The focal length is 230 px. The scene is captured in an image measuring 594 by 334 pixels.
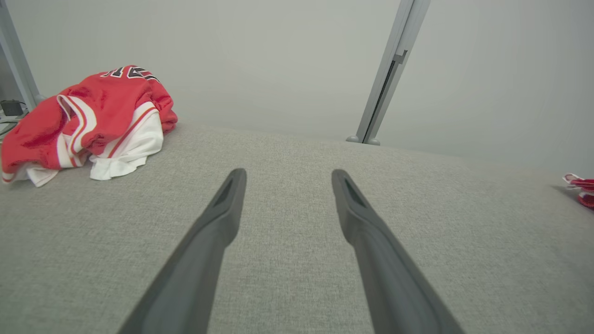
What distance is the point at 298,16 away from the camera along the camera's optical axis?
0.53 m

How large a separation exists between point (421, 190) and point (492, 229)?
0.278 ft

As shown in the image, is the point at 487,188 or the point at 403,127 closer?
the point at 487,188

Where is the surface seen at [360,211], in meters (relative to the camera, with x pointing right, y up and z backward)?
(0.022, -0.018, -0.078)

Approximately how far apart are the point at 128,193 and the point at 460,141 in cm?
85.9

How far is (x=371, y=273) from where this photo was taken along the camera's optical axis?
63 millimetres

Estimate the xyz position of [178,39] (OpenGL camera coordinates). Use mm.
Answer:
(-293, 302, -554)

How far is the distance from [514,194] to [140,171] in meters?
0.51

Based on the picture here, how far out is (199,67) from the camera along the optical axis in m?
0.59

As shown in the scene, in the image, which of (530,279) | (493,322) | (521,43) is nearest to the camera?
(493,322)

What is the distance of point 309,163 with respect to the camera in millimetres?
313

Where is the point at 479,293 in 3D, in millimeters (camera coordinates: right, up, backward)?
(154, -112, -184)

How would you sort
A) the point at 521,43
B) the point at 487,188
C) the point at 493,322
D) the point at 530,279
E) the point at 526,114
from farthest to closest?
the point at 526,114, the point at 521,43, the point at 487,188, the point at 530,279, the point at 493,322

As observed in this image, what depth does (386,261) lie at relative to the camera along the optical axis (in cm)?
6.2

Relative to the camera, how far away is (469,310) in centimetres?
17.2

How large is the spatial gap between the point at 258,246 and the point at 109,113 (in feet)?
0.84

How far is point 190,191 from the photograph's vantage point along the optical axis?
0.24 m

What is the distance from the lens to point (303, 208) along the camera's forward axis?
0.24 meters

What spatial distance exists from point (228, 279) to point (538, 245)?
330 millimetres

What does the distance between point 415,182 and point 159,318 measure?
1.070 feet

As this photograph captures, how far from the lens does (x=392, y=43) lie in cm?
56.7

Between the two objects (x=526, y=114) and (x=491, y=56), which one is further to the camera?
(x=526, y=114)

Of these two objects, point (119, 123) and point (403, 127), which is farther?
point (403, 127)
